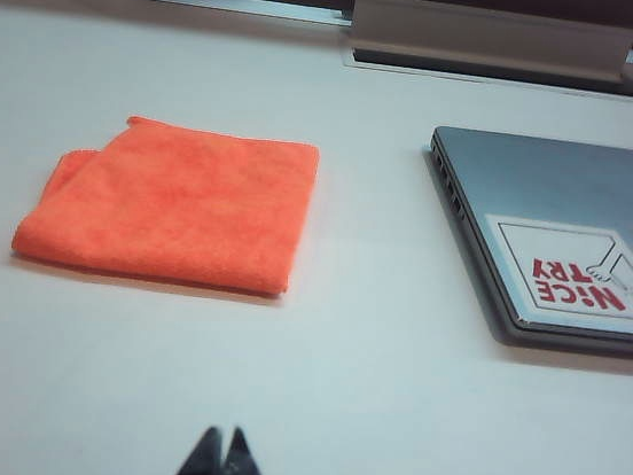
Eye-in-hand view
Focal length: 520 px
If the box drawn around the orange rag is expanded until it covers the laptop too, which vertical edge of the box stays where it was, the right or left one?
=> left
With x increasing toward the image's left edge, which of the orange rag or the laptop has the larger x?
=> the orange rag
